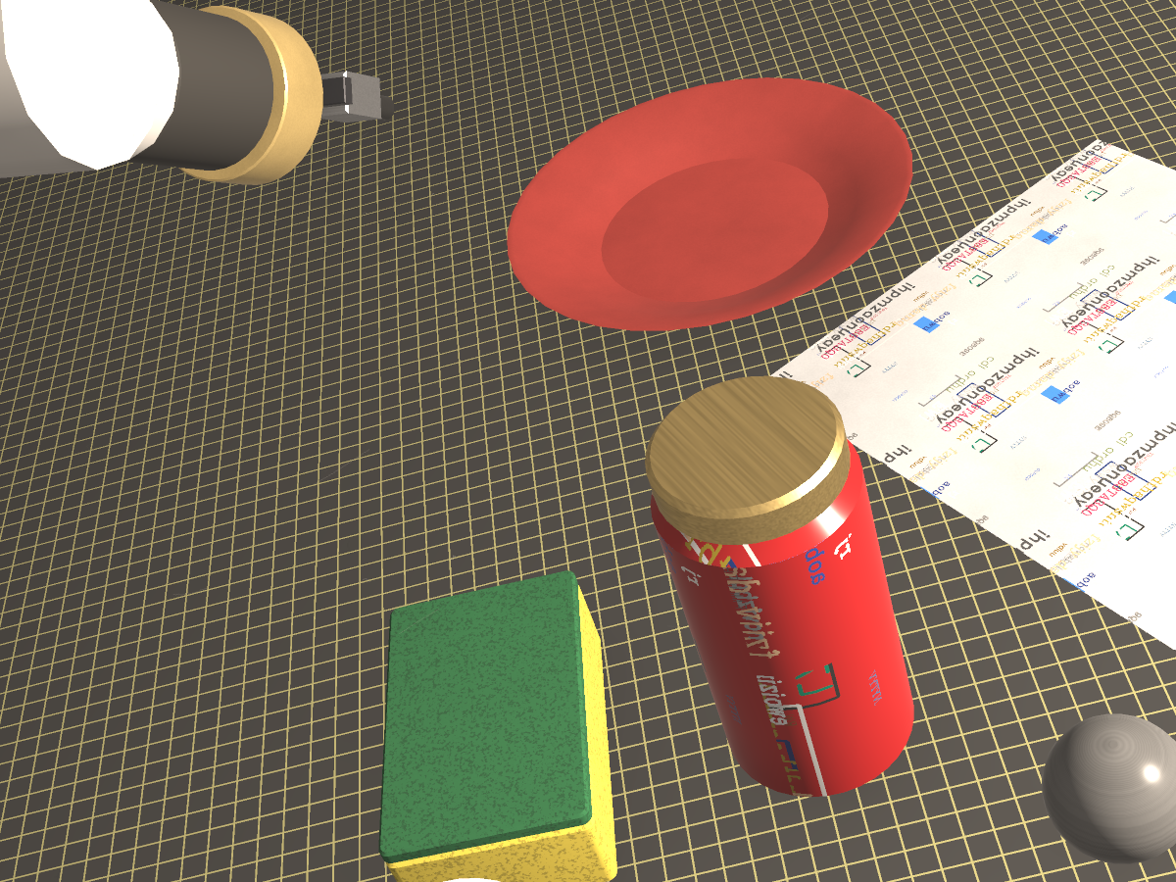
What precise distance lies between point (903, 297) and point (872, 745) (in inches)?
10.09

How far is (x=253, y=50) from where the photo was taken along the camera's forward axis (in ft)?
2.31

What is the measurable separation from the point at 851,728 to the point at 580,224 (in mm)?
364

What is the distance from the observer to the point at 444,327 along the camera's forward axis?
827 mm

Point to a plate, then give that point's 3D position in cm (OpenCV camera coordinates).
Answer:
(710,204), at (5.9, -11.5, 83.7)

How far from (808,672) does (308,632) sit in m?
0.25

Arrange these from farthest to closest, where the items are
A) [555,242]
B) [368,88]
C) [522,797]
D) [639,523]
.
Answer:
[555,242]
[368,88]
[639,523]
[522,797]

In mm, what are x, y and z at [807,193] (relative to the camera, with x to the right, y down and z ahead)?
(105, -118, 822)

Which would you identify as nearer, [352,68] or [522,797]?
[522,797]

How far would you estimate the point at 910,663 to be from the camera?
0.61 m

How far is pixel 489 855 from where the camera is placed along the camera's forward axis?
0.56 metres

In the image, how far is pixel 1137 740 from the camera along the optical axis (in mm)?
512

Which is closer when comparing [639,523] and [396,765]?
[396,765]

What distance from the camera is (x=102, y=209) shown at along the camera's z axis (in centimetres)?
99.8

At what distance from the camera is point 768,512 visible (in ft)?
1.59

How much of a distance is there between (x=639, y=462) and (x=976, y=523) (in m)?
0.15

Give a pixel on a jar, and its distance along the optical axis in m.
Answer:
(782, 582), 0.502 m

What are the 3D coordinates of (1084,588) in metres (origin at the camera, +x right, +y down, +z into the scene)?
(0.177, 0.053, 0.614)

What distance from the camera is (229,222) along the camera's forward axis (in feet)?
3.12
